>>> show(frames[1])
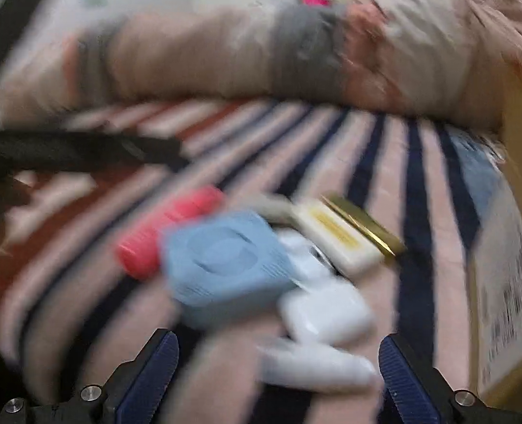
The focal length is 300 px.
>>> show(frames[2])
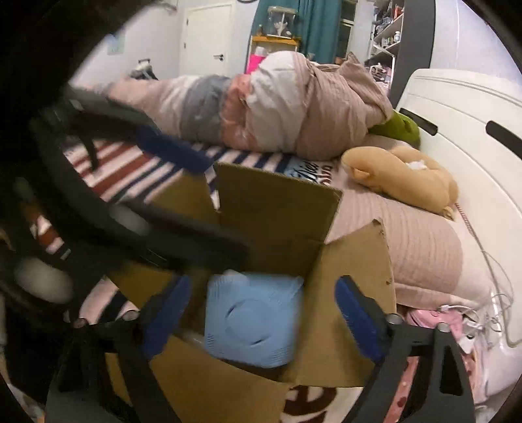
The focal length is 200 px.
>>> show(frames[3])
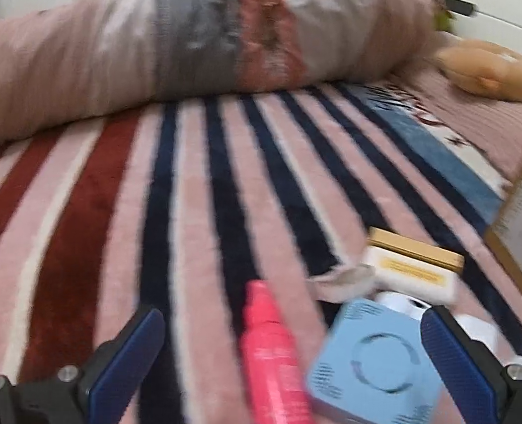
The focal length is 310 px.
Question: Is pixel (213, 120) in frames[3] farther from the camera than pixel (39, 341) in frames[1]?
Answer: yes

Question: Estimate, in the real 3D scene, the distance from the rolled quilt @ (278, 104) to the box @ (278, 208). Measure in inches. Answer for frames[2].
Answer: 16.1 inches

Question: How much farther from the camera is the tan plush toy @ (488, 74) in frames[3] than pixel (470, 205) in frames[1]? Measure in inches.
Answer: 4.0 inches

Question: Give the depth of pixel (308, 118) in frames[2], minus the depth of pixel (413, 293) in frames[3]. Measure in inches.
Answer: 11.5 inches

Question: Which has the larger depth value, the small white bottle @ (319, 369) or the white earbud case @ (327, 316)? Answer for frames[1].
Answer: the white earbud case

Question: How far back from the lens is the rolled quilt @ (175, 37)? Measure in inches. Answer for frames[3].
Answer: 16.5 inches

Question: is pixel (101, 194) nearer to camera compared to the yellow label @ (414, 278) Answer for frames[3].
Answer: no

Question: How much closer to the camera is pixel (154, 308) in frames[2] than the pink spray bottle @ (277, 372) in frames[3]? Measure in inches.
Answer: 3.1 inches

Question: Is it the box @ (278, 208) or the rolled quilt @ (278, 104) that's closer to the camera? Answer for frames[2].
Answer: the box

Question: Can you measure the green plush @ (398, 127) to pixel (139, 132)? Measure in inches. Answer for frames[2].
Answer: 32.3 inches

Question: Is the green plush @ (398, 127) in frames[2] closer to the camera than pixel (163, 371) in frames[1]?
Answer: no

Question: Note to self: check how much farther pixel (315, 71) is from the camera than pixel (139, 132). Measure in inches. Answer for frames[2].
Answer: 13.7 inches

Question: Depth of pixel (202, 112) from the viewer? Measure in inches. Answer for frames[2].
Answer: 21.8 inches

